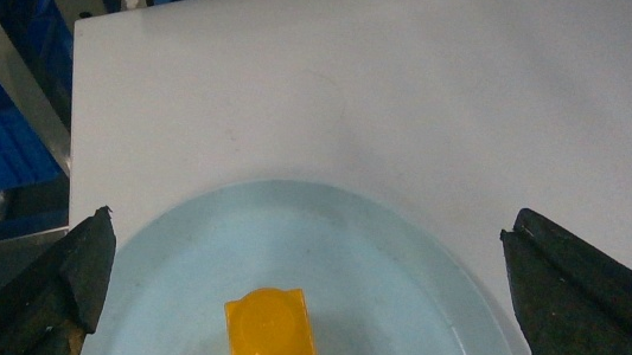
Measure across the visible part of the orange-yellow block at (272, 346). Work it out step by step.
Real size ≈ 2.8 cm
Edge pixels: (230, 353), (314, 341)
Apparent size = sqrt((314 - 230)^2 + (353 - 341)^2) = 85 px
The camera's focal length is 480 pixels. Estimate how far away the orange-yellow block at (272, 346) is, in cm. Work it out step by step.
Depth = focal length * real size / apparent size = 480 * 2.8 / 85 = 15.8 cm
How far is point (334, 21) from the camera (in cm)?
33.8
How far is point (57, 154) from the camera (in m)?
0.618
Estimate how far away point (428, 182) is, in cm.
25.2
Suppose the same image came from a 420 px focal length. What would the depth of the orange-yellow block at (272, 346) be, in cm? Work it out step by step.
Depth = focal length * real size / apparent size = 420 * 2.8 / 85 = 13.8 cm
